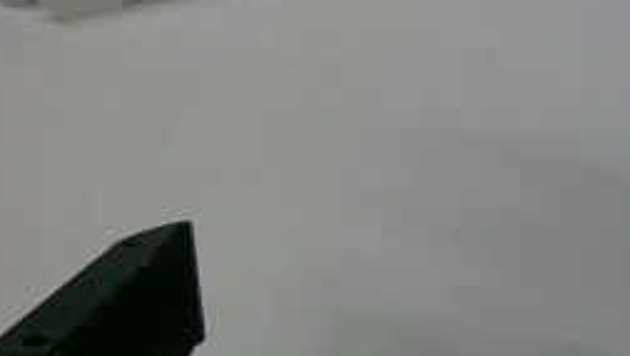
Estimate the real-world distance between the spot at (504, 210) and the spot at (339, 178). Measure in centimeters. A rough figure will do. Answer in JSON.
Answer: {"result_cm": 5}
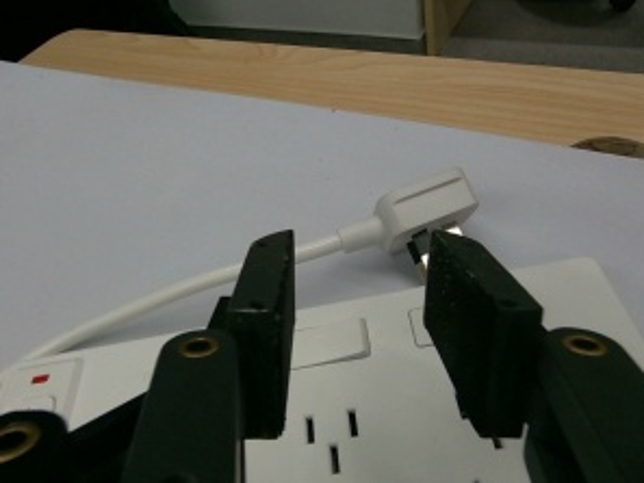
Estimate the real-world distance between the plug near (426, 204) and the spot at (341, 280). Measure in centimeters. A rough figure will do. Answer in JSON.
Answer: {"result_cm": 5}
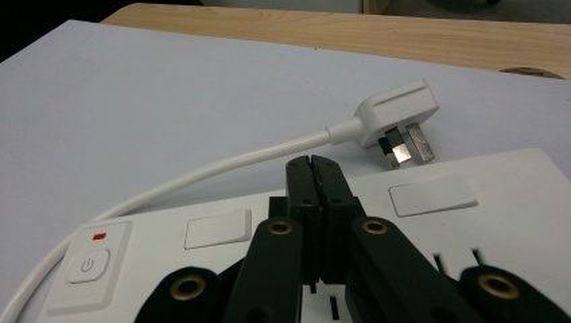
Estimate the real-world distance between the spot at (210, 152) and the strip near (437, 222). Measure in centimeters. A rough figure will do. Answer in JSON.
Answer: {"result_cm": 14}
